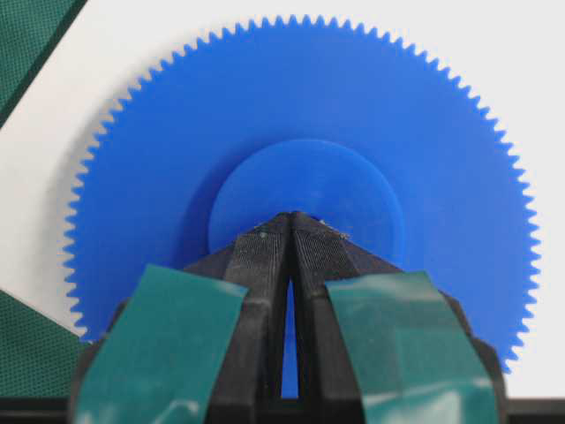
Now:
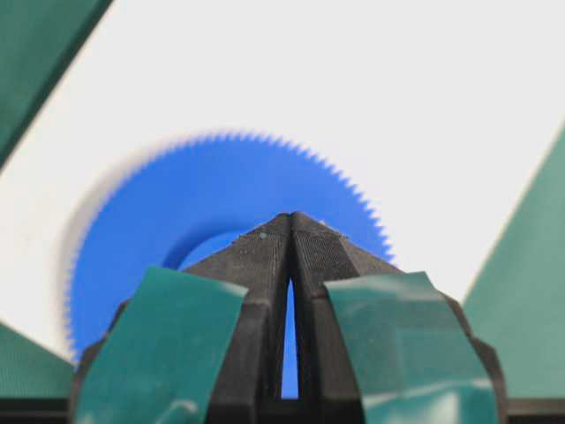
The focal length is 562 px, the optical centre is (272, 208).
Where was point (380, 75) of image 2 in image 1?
out of view
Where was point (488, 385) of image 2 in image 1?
on the gripper
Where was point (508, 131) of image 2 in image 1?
out of view
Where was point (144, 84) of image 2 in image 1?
out of view
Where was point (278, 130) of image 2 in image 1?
out of view
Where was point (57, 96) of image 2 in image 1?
out of view
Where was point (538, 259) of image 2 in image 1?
out of view
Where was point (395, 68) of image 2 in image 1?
out of view
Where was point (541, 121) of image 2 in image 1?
out of view
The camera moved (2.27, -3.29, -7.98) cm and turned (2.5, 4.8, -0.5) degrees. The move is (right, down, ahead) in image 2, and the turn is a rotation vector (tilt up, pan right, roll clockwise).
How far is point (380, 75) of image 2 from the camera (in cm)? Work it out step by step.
Same point in image 1: out of view, so can't triangulate
Estimated depth ≈ 26.8 cm
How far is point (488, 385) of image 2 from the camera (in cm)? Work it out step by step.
Same point in image 1: it moves with the camera, so can't triangulate
Estimated depth ≈ 6.3 cm
